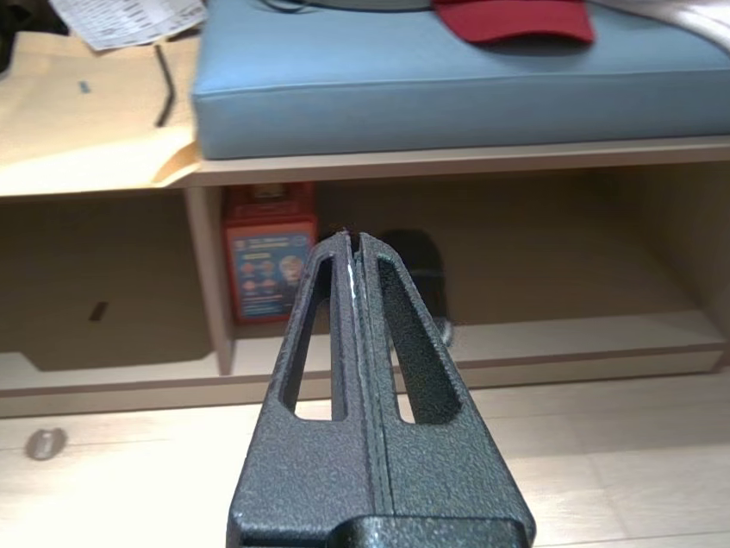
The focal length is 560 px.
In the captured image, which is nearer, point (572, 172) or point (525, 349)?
point (525, 349)

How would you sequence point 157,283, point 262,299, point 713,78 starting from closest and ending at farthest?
point 713,78 → point 262,299 → point 157,283

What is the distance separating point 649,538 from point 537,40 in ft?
2.130

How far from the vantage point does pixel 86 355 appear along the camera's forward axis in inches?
32.98

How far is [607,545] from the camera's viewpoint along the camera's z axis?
76.2cm

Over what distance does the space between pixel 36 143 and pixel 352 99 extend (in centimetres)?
35.7

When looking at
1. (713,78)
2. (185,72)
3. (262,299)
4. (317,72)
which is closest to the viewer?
(317,72)

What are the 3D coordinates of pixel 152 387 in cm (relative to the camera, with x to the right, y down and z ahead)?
(-32.2, 17.0, 81.6)

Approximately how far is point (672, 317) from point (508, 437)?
358 mm

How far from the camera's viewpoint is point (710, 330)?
0.963 metres

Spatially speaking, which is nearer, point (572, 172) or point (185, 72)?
point (185, 72)

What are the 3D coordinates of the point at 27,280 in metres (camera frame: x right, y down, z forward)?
(-0.606, 0.012, 0.943)

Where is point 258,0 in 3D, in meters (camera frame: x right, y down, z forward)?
(-0.137, -0.353, 0.711)

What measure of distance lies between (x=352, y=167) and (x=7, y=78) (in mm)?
530

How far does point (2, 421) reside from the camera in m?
0.813

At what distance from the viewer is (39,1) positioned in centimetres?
82.4

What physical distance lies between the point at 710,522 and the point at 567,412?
0.219 m

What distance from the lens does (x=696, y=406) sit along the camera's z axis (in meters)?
0.940

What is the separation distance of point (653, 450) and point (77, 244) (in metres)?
1.034

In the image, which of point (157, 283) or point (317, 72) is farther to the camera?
point (157, 283)

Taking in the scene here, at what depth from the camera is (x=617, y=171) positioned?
1.196 m

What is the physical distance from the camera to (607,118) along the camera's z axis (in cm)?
66.4

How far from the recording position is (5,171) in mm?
549
